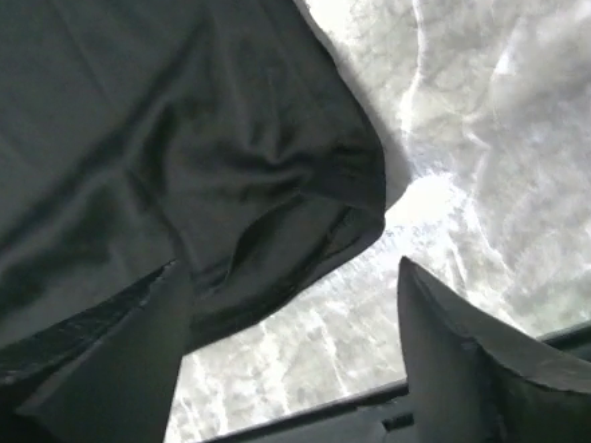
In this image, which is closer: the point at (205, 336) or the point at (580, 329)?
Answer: The point at (580, 329).
